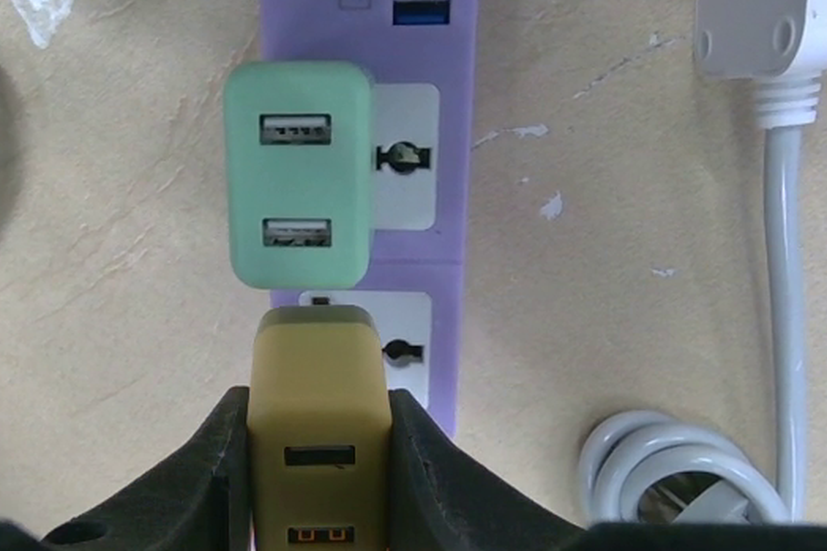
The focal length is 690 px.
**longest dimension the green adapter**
About 1.4 in.

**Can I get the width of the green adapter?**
About 0.9 in.

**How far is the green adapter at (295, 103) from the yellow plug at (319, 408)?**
About 1.9 in.

